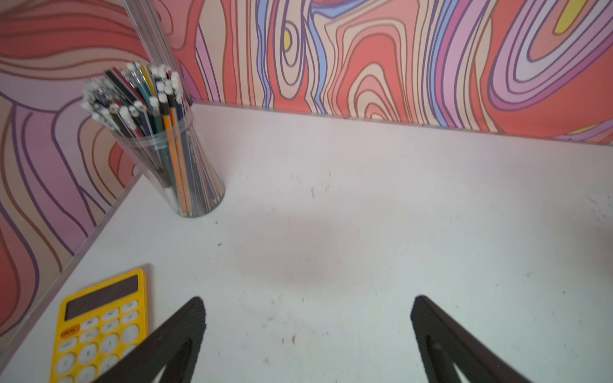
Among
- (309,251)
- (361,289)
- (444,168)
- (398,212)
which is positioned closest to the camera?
(361,289)

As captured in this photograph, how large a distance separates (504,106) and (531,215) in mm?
240

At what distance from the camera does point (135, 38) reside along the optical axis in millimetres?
401

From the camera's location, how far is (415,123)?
0.513 m

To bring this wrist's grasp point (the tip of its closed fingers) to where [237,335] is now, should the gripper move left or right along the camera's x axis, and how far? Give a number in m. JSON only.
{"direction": "left", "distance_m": 0.080}

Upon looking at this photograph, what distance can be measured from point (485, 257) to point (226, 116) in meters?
0.528

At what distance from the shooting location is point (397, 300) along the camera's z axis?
0.274 m

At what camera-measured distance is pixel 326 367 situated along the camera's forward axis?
0.233 metres

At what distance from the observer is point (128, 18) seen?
384 millimetres

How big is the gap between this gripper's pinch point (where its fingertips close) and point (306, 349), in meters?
0.189

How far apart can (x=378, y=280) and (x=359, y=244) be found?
0.171 feet

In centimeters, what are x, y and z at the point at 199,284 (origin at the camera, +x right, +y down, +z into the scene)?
(-13.9, 11.6, 27.8)

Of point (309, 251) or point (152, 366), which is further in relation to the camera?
point (309, 251)

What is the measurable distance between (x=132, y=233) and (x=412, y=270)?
40.6cm

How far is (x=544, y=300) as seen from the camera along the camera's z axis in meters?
0.278

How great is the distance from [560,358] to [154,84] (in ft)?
1.729

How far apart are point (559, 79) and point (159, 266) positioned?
75.8 cm

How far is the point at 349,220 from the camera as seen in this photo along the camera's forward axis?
1.109ft

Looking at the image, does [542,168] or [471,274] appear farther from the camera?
[542,168]

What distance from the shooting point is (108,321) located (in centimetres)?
24.0

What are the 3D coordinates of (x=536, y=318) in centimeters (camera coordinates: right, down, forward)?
(28.5, 15.2, 26.6)

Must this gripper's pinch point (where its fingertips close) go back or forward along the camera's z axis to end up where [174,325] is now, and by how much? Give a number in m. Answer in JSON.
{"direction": "back", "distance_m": 0.019}

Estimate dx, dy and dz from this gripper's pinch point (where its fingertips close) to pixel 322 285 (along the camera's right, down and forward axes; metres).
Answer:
(0.021, 0.068, 0.186)

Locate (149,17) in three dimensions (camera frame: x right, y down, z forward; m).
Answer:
(-0.301, -0.306, 0.407)

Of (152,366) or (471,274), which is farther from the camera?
(471,274)

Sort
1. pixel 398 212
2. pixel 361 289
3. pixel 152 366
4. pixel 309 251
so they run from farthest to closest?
pixel 398 212 > pixel 309 251 > pixel 361 289 > pixel 152 366

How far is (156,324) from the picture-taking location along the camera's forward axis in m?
0.251
